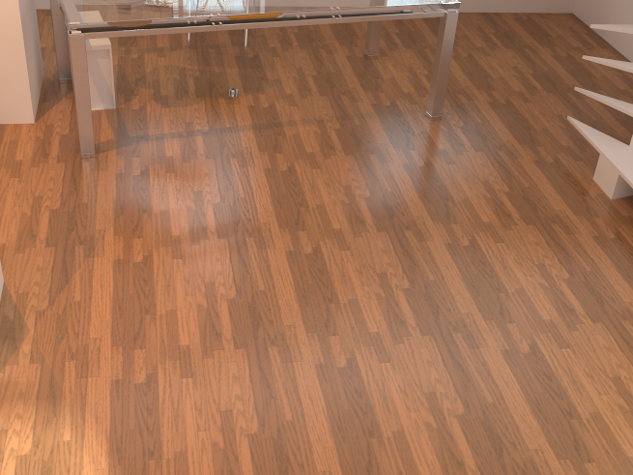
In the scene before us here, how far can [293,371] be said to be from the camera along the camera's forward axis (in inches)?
135

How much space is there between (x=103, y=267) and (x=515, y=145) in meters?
2.63

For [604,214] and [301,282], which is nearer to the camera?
[301,282]

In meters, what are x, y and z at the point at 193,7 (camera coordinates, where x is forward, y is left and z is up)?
(4.65, 0.66, 1.24)

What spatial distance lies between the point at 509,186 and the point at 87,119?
7.69 ft

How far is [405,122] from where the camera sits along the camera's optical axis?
17.6 ft

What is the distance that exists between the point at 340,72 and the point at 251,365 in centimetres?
304

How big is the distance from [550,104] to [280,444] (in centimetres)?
354

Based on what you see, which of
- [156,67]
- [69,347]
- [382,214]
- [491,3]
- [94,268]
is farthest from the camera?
[491,3]

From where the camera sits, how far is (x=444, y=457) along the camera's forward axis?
310 centimetres

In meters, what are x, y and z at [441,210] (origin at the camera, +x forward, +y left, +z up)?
(4.52, -0.66, 0.14)

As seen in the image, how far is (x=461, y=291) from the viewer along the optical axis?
155 inches

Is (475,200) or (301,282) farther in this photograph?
(475,200)

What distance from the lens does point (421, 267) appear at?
4.08 m

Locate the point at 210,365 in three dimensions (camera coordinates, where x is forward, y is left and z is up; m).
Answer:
(3.42, 0.42, -0.51)

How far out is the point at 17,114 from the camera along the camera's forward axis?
4.97 m

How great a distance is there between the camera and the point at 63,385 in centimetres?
328

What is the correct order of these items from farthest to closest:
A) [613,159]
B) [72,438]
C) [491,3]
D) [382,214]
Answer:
[491,3] → [613,159] → [382,214] → [72,438]

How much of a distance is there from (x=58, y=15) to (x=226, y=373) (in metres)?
2.95

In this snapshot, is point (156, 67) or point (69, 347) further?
point (156, 67)

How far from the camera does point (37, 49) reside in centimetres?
531

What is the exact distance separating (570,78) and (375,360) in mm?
3480

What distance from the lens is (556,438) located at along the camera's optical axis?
3.21m
